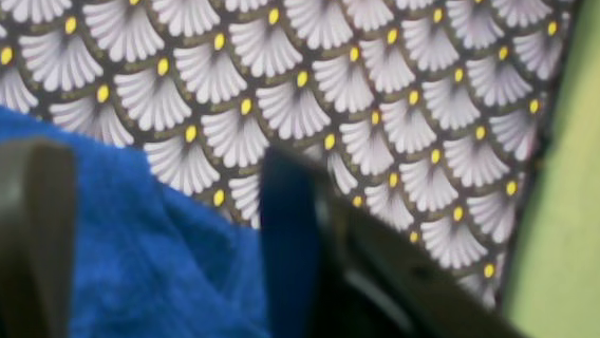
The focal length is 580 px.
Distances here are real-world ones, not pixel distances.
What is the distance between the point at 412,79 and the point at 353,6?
42mm

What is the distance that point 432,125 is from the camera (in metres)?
0.28

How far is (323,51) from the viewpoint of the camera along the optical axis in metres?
0.26

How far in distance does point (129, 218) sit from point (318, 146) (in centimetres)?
8.8

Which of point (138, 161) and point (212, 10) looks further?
point (212, 10)

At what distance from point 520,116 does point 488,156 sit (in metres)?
0.03

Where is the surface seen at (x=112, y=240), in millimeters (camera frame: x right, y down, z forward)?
(-68, 26, 201)

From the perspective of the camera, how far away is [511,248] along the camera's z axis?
0.30 metres

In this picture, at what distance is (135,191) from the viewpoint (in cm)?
20.0

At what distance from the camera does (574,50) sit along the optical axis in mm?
323

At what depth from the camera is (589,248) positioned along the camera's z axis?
0.32 m

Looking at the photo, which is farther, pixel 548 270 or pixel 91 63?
pixel 548 270

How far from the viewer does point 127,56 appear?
0.709 feet

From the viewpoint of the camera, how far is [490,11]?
11.96 inches

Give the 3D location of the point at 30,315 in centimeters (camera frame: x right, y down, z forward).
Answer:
(-4.3, 2.3, 8.4)

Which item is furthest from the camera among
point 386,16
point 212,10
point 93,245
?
point 386,16

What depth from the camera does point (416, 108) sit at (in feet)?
0.92

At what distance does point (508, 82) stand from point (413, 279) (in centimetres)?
24.1

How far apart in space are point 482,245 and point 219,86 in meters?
0.14

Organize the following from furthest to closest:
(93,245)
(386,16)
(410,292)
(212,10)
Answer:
(386,16) > (212,10) > (93,245) > (410,292)

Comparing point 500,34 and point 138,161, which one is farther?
point 500,34

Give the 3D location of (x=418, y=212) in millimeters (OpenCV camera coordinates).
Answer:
(50, 21, 277)
